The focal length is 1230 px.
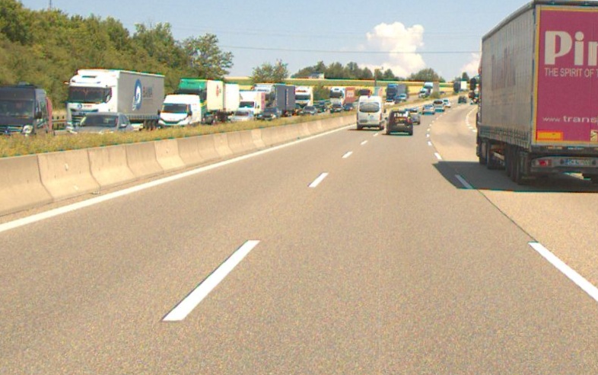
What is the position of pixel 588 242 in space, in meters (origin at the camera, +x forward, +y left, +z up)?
(15.60, -3.71, -0.68)

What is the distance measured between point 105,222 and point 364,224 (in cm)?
376

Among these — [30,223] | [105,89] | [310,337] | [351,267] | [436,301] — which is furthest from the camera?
[105,89]

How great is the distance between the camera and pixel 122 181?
27.1m

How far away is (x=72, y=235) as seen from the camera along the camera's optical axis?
16267mm

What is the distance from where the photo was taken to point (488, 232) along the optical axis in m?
16.8

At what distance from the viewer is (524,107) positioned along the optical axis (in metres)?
28.0

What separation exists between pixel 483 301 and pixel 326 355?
275 cm

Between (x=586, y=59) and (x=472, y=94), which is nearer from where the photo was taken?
(x=586, y=59)

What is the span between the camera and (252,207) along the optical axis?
2130 cm

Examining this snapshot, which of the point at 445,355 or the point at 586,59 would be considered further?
the point at 586,59

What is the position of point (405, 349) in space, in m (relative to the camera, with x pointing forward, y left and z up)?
(8.38, -0.72, -1.04)

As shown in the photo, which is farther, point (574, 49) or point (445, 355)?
point (574, 49)

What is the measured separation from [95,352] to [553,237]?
9.21 m

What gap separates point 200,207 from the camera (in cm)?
2118

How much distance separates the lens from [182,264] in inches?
516

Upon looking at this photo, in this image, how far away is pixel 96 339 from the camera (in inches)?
343

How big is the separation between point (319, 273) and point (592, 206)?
35.9 feet

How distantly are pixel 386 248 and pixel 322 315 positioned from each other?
5.10 meters

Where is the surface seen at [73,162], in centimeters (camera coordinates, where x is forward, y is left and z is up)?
(2388, 428, 46)

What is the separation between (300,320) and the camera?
9619 mm

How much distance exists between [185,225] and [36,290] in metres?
6.64

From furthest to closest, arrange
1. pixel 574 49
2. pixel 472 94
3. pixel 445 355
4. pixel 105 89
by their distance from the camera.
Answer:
pixel 105 89 → pixel 472 94 → pixel 574 49 → pixel 445 355
